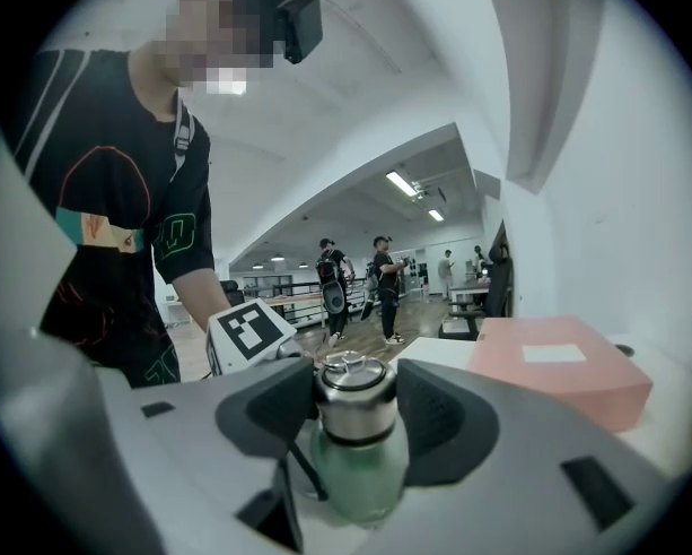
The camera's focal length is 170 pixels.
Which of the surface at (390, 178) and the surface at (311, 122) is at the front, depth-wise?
surface at (311, 122)

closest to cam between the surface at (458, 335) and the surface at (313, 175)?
surface at (458, 335)

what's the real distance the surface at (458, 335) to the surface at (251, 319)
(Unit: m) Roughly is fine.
1.4

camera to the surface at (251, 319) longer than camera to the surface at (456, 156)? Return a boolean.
false

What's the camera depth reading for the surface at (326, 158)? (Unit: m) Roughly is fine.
2.0

